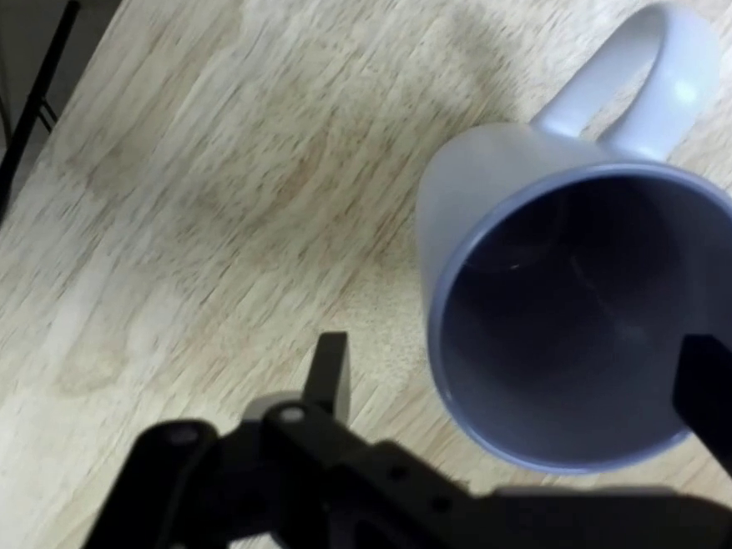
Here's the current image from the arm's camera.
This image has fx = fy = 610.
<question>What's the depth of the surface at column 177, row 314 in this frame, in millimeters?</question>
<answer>286</answer>
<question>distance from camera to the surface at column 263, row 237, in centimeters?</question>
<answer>27.2</answer>
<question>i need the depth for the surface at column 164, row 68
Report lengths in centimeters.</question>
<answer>24.8</answer>
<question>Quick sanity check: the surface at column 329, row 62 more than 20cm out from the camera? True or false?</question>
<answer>True</answer>
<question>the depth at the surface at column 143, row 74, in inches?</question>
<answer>9.8</answer>
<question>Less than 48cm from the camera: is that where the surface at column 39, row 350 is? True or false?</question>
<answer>True</answer>
